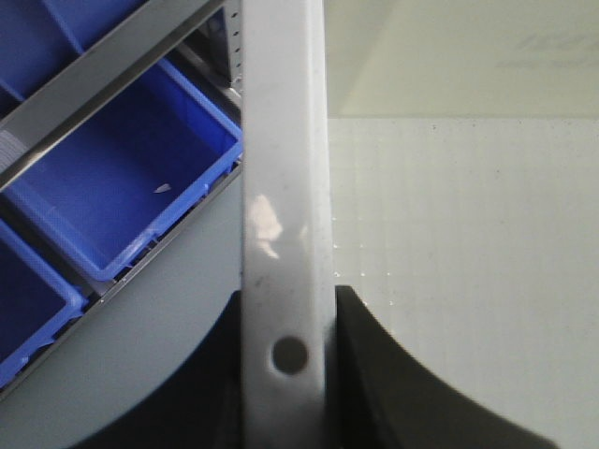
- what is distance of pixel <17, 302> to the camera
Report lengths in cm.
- 93.0 centimeters
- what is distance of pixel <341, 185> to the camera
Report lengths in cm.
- 32.4 centimeters
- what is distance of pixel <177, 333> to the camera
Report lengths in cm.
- 100.6 centimeters
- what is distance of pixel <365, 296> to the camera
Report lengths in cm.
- 30.8 centimeters
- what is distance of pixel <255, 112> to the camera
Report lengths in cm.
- 9.2 centimeters
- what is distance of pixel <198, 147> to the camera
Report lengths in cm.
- 101.6 centimeters
